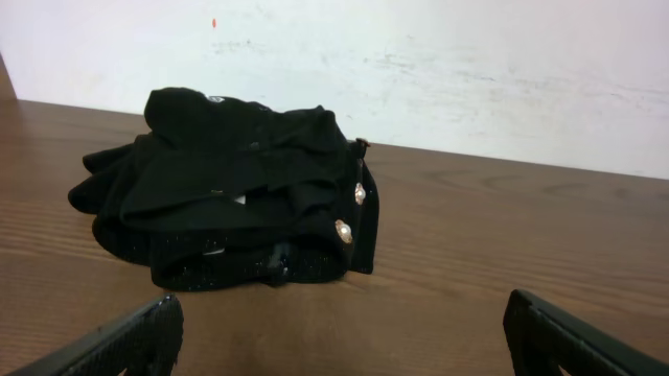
how far do I still have to push forward to be even with the garment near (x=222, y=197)
Answer in cm.
Answer:
19.5 cm
Is the garment to the gripper's left or to its right?
Answer:
left
